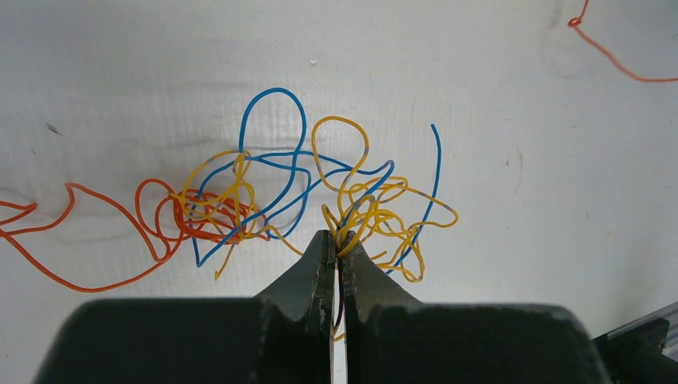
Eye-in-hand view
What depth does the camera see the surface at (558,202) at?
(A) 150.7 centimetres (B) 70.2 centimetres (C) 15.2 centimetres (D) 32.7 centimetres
(D)
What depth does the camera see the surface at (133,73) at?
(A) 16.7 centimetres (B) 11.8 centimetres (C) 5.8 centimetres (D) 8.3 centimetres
(A)
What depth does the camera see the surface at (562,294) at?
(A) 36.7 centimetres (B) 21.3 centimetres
(A)
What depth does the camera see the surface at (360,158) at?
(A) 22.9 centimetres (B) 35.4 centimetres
(A)
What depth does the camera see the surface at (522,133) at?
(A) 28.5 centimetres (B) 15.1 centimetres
(A)
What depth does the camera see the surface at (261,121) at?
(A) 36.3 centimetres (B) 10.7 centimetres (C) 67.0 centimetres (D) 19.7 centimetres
(D)
